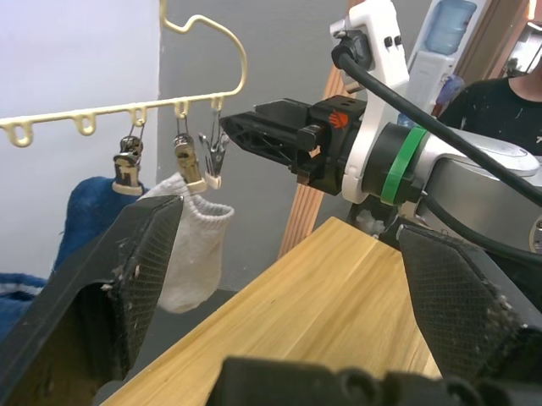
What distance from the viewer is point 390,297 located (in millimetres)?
474

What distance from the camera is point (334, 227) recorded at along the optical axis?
1.906 ft

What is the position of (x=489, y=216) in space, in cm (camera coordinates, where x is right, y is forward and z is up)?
(11.9, 17.7, -0.7)

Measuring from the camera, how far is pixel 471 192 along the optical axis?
7.07 inches

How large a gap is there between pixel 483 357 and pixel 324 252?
1.515 feet

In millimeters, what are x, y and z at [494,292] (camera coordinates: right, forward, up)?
(46, 66, -18)

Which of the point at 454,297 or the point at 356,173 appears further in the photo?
the point at 356,173

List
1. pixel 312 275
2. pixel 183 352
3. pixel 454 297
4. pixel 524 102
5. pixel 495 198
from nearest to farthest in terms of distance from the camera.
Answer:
pixel 454 297
pixel 495 198
pixel 183 352
pixel 312 275
pixel 524 102

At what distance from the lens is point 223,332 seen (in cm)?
37.8

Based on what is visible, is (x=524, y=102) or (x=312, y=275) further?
(x=524, y=102)

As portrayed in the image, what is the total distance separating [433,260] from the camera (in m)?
0.087

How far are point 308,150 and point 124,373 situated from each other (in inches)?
6.43

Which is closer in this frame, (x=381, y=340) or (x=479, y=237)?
(x=479, y=237)

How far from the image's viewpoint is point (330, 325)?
0.415 metres

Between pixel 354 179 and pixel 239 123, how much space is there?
0.293ft

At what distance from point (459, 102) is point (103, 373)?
107.5 cm

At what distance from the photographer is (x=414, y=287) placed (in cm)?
9.5

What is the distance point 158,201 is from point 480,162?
0.146 meters

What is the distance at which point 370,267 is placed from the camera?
1.697 feet

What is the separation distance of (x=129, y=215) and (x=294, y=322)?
36.6 centimetres

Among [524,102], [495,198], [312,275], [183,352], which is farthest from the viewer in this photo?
[524,102]

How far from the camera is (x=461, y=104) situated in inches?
36.10

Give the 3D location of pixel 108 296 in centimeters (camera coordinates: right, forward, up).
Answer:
(-2.9, 6.1, -1.7)
